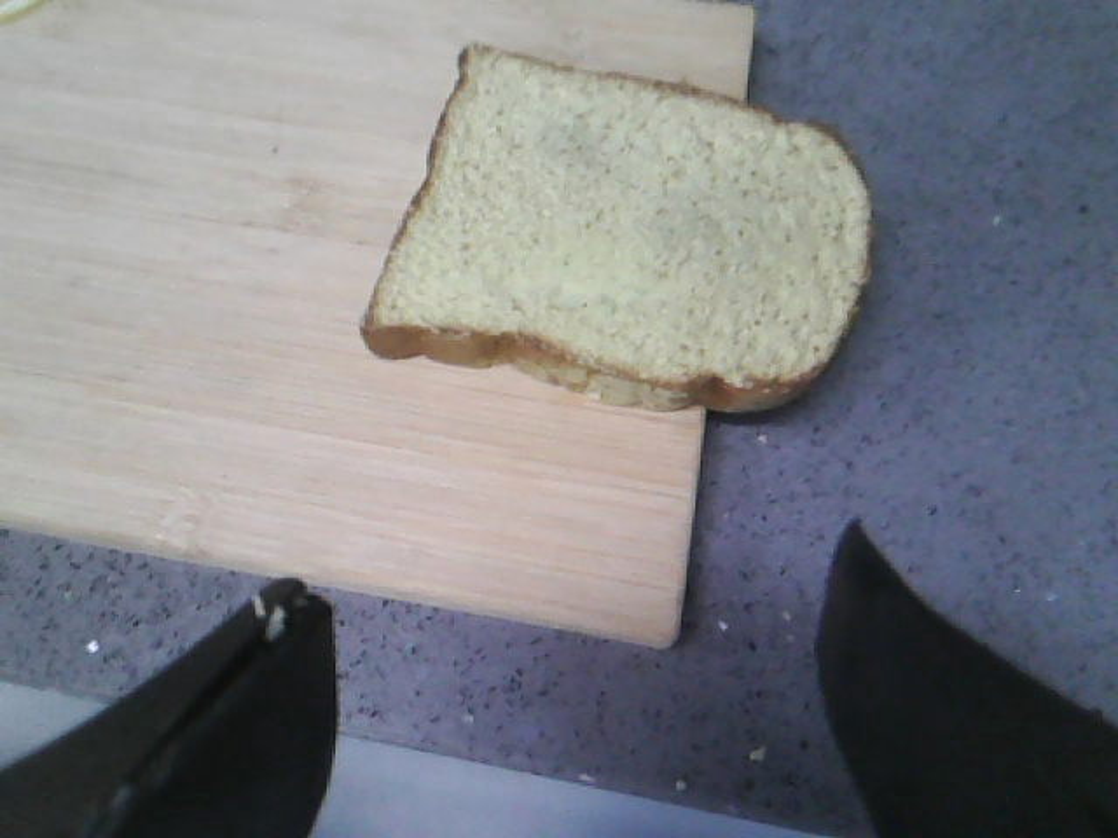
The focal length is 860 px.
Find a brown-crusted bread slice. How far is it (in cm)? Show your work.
Pixel: (641, 243)
Edge pixels: (415, 197), (861, 287)
Size in pixels = √((861 − 415)² + (287 − 197)²) = 455 px
Physical size ≈ 13.8 cm
Depth = focal length × physical size ÷ size in pixels = 860 × 13.8 ÷ 455 = 26.1 cm
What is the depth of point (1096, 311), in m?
0.29
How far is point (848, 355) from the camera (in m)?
0.28
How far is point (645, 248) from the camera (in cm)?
26.1
